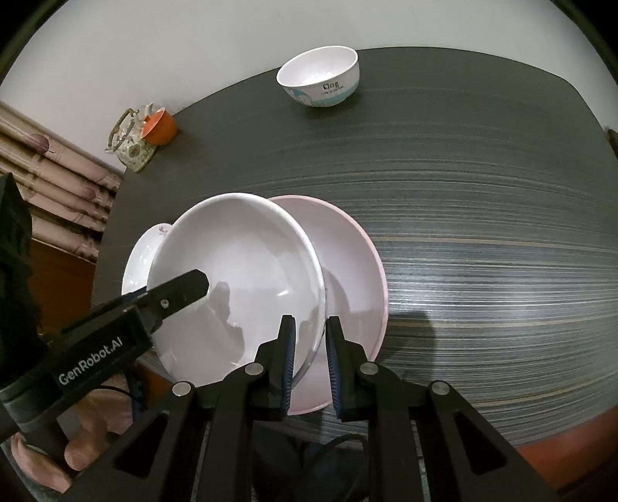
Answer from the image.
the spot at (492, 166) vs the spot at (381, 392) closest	The spot at (381, 392).
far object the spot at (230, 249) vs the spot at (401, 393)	The spot at (230, 249).
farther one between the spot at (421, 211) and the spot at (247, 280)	The spot at (421, 211).
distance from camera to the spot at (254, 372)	7 centimeters.
